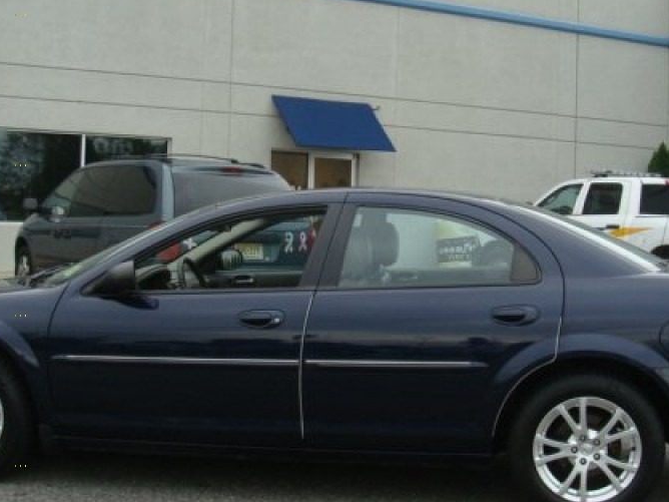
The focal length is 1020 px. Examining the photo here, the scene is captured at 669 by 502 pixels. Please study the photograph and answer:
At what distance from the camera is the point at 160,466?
549 cm

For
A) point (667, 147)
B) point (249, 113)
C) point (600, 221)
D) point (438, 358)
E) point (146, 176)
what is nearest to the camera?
point (438, 358)

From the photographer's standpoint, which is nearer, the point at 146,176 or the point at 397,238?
the point at 397,238

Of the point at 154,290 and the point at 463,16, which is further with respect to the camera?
the point at 463,16

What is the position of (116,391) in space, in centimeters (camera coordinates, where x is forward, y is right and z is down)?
(488, -103, 66)

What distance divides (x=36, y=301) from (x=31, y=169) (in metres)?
12.8

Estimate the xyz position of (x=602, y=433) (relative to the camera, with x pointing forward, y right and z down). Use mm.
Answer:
(4575, 1182, 803)

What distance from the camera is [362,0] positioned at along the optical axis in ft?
64.1

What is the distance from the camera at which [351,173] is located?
19.5 meters

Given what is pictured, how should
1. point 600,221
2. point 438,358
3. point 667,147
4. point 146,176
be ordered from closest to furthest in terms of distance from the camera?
point 438,358 → point 146,176 → point 600,221 → point 667,147

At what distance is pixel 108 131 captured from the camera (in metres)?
17.7

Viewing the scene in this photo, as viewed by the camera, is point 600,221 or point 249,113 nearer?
point 600,221

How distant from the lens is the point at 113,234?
32.4 ft

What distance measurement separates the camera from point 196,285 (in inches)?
198

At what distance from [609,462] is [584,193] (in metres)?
9.61

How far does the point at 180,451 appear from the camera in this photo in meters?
4.92

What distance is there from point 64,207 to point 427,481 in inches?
266

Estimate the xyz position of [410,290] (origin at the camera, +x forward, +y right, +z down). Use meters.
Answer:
(4.78, 0.35, 0.18)

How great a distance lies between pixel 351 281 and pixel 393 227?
0.34m

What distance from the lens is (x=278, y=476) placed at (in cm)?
537

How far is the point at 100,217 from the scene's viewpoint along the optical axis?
1016 centimetres

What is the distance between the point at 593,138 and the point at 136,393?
1898cm

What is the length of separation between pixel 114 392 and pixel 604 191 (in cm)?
1000
